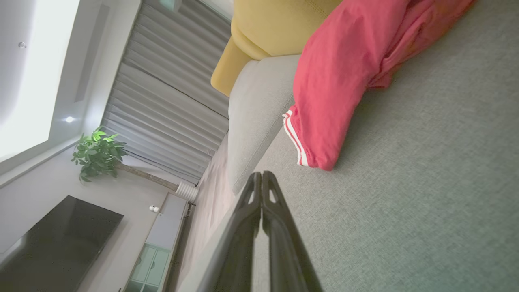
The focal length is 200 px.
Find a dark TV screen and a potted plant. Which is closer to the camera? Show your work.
Dark TV screen: at (52, 239), depth ≈ 205.9 cm
Potted plant: at (97, 152), depth ≈ 304.7 cm
Comparison: 205.9 < 304.7
Closer to the camera: dark TV screen
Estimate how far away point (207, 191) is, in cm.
303.8
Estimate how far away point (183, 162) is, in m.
4.313
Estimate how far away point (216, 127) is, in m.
4.063
